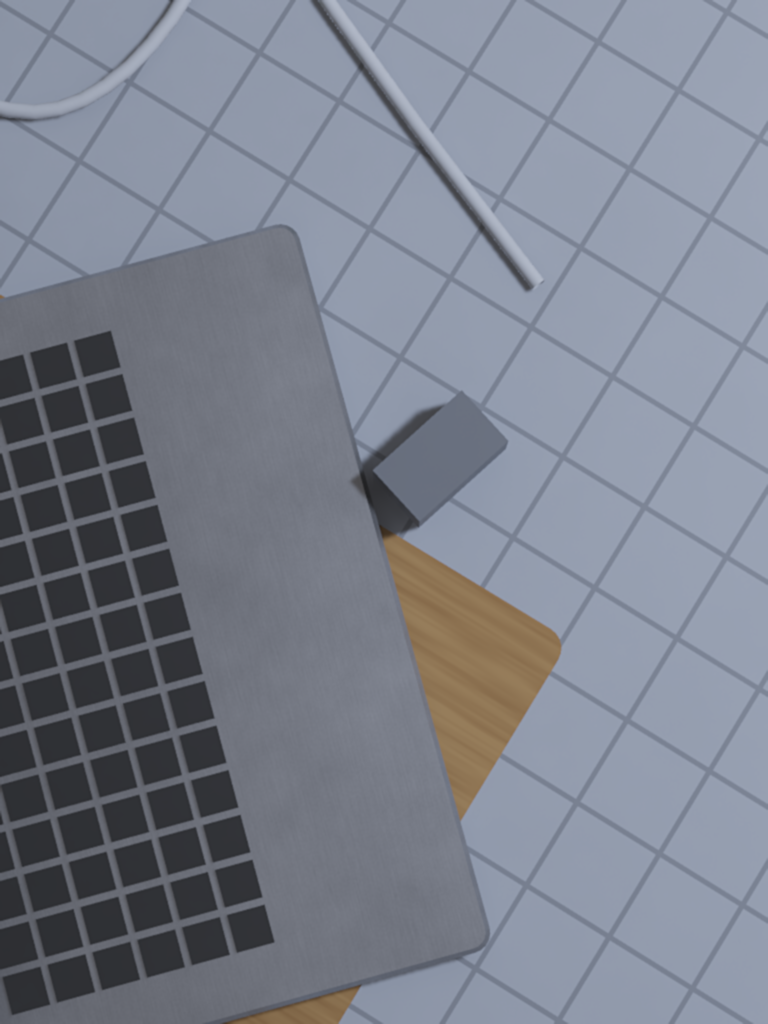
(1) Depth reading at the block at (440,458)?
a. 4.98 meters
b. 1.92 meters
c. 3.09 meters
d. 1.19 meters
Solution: d
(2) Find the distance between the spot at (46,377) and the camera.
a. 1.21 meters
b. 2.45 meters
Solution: a
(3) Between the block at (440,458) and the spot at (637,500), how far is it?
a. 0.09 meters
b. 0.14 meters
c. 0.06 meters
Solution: a
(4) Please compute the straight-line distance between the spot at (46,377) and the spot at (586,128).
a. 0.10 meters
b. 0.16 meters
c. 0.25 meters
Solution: c
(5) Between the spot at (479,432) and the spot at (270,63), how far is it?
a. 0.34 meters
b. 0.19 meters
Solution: b
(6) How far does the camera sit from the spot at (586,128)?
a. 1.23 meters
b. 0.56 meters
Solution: a
